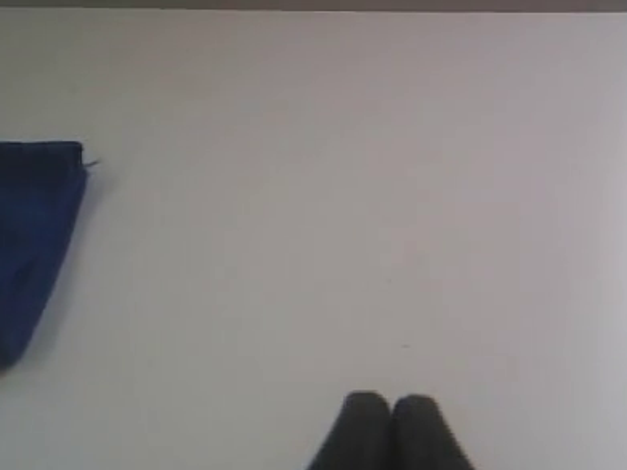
Input: Under 58 centimetres from the camera, the spot at <334, 207>?
Output: Yes.
Input: Compute the norm of the vector from the spot at <547, 58> to the spot at <334, 207>. Tell me briefly.
Output: 26.4 centimetres
Input: Give me the range from the camera to the spot at <40, 348>. Tell me briefly.
Output: Estimated at 36.6 centimetres.
Input: the depth at the spot at <165, 413>? Tell me briefly.
Output: About 33.0 centimetres from the camera.
Input: closest to cam between the spot at <266, 2> and the spot at <547, 58>? Tell me briefly.
Output: Going with the spot at <547, 58>.
